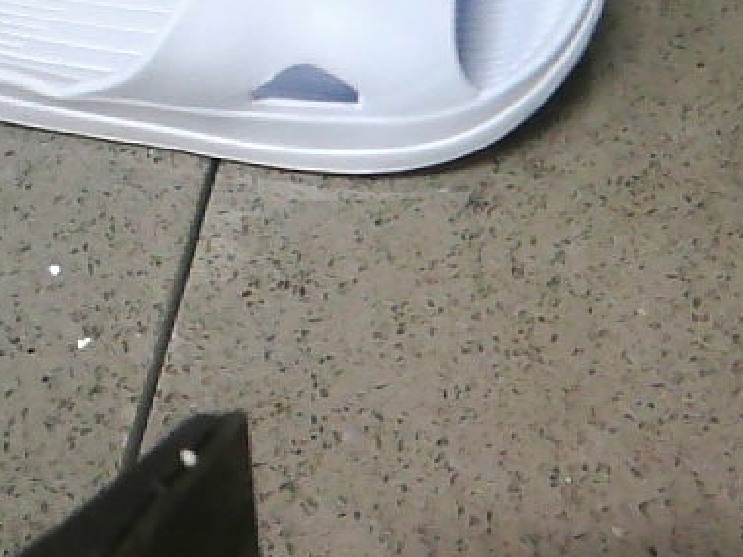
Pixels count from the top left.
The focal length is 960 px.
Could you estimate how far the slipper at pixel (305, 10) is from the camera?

278 mm

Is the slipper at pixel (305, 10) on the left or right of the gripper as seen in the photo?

Left

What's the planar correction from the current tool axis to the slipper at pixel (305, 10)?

Left: 55 mm / up: 28 mm

